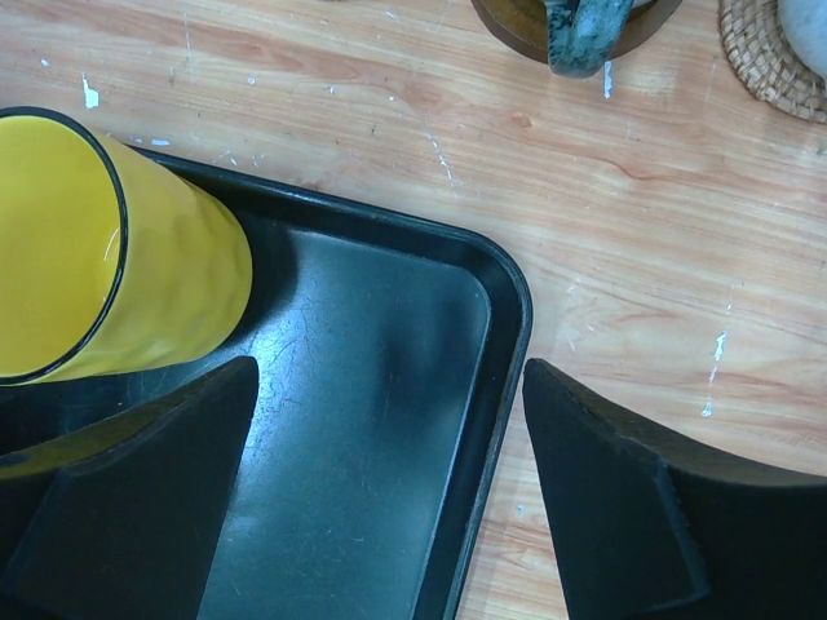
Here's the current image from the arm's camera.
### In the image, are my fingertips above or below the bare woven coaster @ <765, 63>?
below

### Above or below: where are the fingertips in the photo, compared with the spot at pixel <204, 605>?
above

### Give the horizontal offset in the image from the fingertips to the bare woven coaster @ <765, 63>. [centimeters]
17.2 right

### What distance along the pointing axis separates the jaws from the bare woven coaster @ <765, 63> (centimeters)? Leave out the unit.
15.4

